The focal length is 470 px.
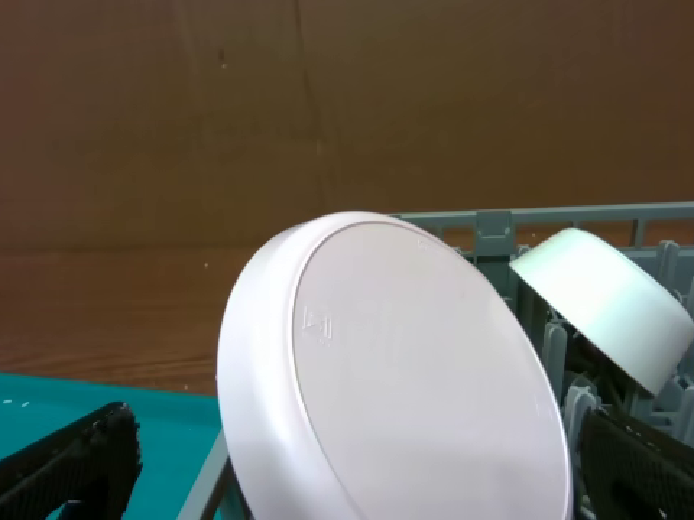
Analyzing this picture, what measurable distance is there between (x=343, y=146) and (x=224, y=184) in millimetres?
172

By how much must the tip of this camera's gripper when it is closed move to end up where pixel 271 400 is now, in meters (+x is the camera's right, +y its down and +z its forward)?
(-0.023, 0.005, 0.036)

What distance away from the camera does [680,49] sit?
1.627 feet

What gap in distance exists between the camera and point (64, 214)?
27.73 inches

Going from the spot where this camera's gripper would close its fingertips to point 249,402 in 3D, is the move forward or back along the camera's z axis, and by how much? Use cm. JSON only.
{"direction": "forward", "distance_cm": 3.9}

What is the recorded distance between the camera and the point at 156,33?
1.854 ft

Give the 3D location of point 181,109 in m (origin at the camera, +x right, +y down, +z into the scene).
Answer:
(-0.211, -0.193, 0.601)

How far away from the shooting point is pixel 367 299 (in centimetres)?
17.8

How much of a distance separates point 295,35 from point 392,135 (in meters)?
0.161

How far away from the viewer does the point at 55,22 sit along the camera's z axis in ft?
1.900

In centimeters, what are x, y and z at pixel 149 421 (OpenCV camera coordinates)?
(-15.2, 12.4, 36.4)

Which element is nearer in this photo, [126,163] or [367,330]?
[367,330]

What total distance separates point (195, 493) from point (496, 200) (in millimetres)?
511

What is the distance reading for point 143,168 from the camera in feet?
2.125

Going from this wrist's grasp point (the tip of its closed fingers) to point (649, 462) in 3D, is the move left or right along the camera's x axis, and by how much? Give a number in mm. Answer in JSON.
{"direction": "right", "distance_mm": 45}

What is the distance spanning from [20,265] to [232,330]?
2.307 ft

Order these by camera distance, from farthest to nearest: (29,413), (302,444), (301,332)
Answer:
(29,413) > (301,332) > (302,444)

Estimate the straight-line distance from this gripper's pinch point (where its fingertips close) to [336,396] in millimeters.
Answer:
49

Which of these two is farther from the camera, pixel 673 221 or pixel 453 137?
pixel 453 137

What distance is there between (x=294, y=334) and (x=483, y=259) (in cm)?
31.0

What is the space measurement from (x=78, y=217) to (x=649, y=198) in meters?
0.785

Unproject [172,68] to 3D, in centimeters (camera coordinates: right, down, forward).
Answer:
(-21.5, -23.6, 58.0)

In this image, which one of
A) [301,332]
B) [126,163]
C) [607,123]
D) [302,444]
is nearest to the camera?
[302,444]

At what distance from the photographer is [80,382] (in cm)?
39.9

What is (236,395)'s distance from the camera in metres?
0.137

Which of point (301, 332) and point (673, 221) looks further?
point (673, 221)

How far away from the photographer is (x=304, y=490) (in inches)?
4.77
